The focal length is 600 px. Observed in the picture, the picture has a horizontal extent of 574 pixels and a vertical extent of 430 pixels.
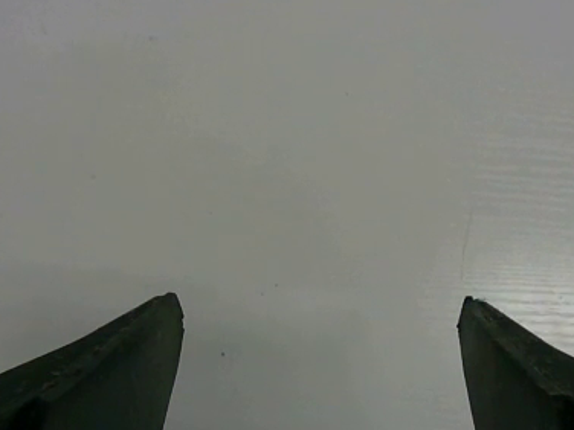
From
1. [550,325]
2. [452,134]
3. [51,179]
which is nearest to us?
[550,325]

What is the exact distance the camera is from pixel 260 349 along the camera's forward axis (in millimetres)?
282

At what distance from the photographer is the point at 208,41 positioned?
1.027ft

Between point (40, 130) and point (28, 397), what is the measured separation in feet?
0.838

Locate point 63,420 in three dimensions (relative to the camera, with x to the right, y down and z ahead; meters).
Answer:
(-0.033, 0.030, 0.091)

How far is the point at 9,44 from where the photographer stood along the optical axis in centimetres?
32.8

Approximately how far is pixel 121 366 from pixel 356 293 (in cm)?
17.9

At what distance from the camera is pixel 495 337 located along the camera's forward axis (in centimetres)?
11.2

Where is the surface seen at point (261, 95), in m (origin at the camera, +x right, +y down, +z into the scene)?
(-0.012, -0.060, 0.304)

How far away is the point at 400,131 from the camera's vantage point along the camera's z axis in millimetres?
291

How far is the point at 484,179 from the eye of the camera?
281 mm

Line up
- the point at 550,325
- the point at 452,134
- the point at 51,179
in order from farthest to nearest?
1. the point at 51,179
2. the point at 452,134
3. the point at 550,325

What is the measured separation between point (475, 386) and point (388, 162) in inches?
6.76

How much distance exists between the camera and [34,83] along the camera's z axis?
0.322 meters

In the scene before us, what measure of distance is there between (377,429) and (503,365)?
0.582 ft

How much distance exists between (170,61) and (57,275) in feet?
0.395

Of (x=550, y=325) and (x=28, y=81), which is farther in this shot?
(x=28, y=81)

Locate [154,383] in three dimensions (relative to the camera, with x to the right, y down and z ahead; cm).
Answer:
(-2.9, 3.7, 13.3)

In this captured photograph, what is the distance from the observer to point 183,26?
316 mm

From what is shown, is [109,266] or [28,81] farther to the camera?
[28,81]

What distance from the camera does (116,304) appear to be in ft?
0.970

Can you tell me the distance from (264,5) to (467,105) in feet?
0.380

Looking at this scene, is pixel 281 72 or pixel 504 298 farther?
pixel 281 72
